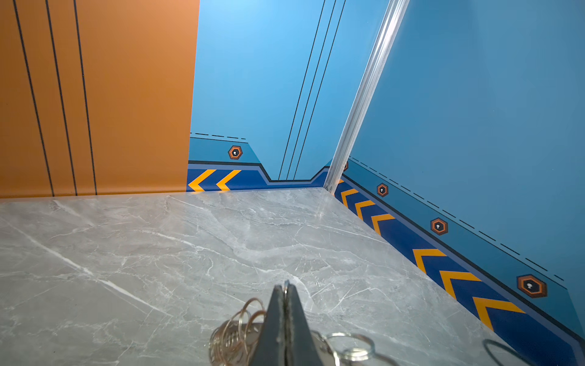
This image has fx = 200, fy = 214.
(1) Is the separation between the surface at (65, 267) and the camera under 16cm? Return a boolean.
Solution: False
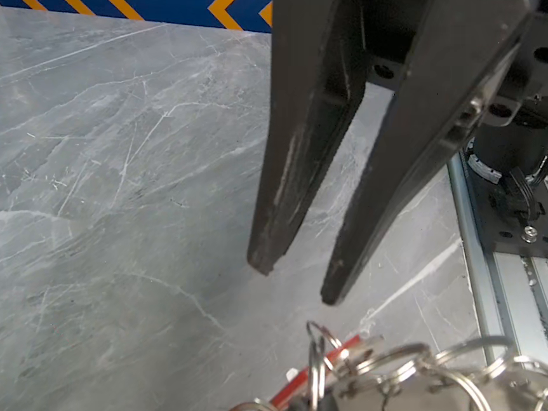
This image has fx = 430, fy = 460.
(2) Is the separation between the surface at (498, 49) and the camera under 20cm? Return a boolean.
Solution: True
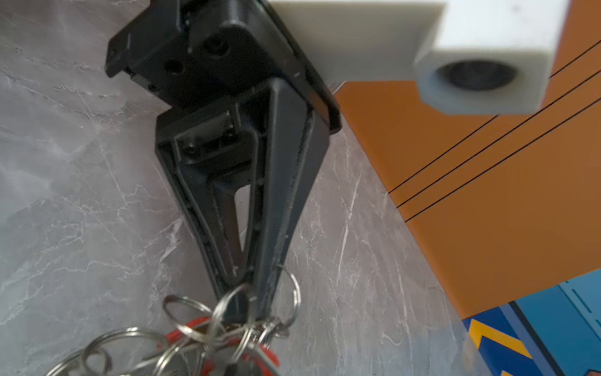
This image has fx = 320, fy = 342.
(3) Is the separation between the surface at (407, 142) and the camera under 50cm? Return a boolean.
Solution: False
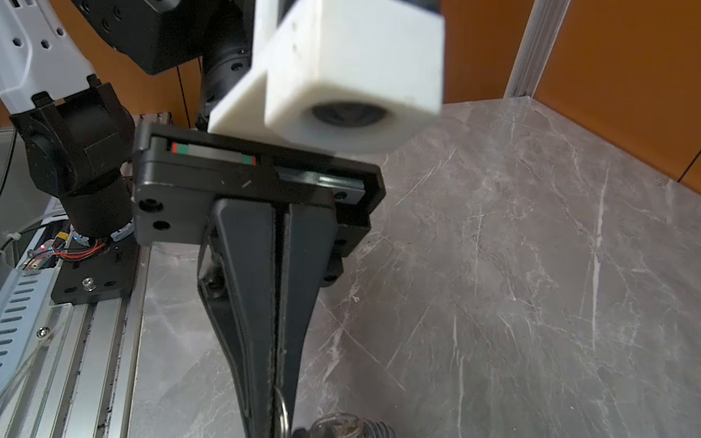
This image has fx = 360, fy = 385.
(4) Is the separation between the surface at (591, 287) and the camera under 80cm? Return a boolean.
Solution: True
